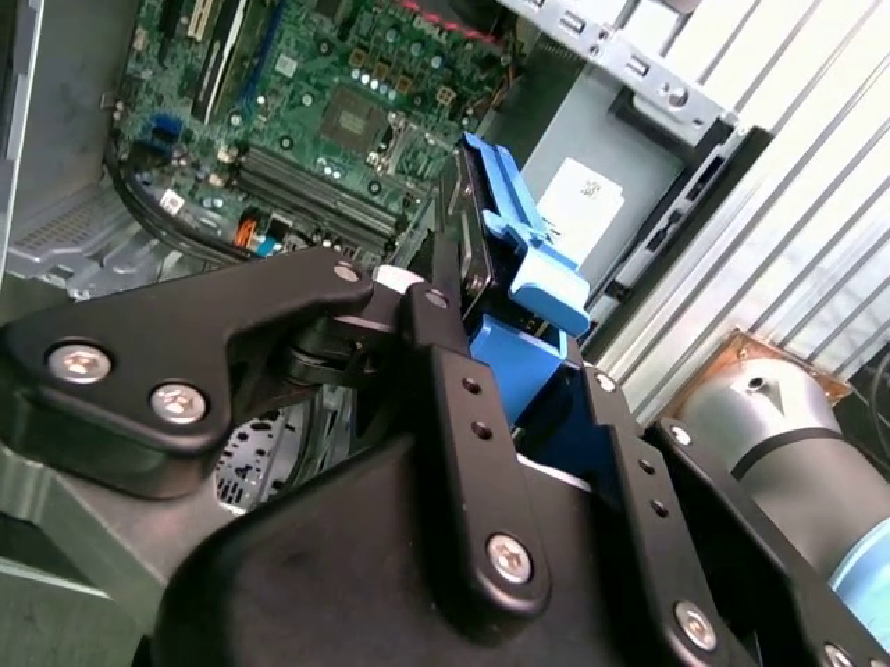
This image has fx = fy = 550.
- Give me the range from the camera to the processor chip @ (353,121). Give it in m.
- Somewhere near 0.412 m.
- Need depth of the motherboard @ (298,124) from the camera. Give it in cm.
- Its depth is about 41.2 cm.
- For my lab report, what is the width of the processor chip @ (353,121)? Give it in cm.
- That'd be about 4.1 cm.
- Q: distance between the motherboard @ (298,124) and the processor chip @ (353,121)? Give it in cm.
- Close to 4.2 cm.
